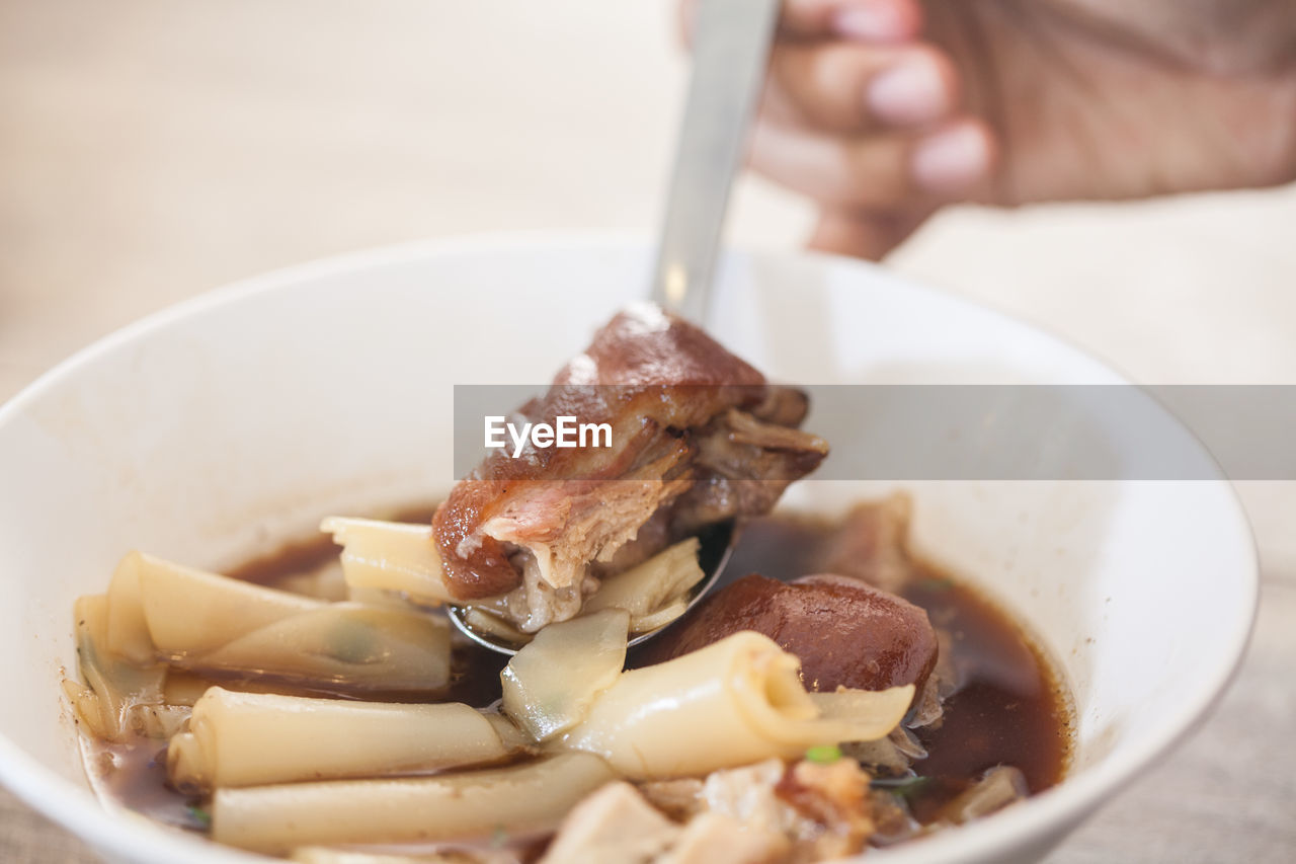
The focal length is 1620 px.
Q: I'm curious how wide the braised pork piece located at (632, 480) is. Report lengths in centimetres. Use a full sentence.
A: The braised pork piece located at (632, 480) measures 2.7cm across.
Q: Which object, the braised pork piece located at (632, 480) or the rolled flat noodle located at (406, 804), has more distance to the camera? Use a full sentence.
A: Between the braised pork piece located at (632, 480) and the rolled flat noodle located at (406, 804), the more distant from the lens is the braised pork piece.
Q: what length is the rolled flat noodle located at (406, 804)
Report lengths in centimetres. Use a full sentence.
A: The longest side of the rolled flat noodle located at (406, 804) is approximately 4.7cm.
